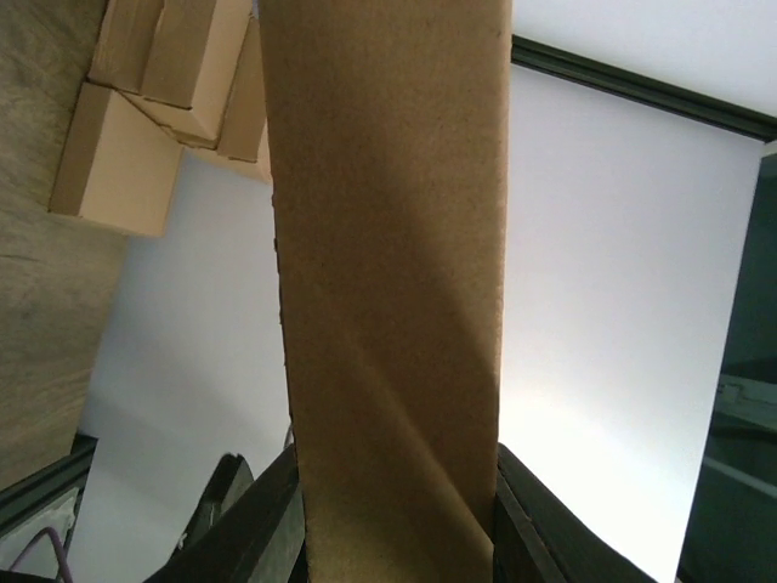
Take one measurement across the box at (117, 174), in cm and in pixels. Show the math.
Physical size ≈ 13.3 cm
Opposite edges: (104, 226), (135, 108)
Size in pixels = √((135 - 104)² + (226 - 108)²) = 122 px
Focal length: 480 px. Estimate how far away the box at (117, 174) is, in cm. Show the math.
Distance = focal length × physical size / size in pixels = 480 × 13.3 / 122 = 52.3 cm
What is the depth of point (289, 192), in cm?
6.3
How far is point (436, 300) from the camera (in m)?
0.07
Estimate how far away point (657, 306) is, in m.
0.77
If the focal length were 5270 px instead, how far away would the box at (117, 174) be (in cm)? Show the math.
Distance = focal length × physical size / size in pixels = 5270 × 13.3 / 122 = 574.5 cm
